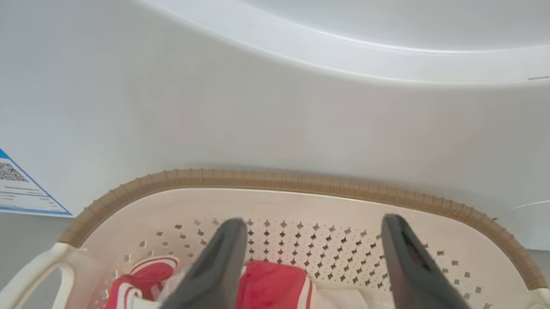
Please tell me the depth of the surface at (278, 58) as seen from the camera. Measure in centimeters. 16cm
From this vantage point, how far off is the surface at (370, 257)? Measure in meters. 0.28m
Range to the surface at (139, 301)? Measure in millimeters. 184mm
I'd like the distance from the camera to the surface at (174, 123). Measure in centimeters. 20cm
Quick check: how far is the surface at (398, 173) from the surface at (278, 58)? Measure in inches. 5in
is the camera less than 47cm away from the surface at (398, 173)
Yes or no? yes
